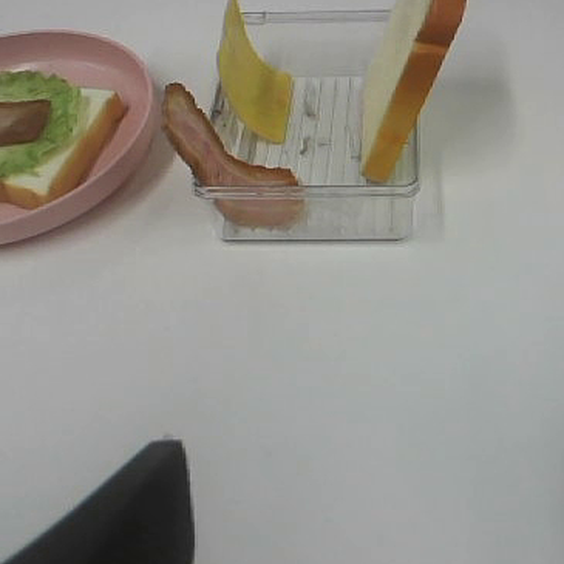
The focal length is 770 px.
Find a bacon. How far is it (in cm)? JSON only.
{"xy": [193, 138], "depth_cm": 43.9}
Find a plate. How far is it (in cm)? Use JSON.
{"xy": [90, 61], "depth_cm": 57.9}
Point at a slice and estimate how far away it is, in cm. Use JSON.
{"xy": [430, 3], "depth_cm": 40.1}
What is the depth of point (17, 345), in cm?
43.3
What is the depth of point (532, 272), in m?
0.45
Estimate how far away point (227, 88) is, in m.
0.50
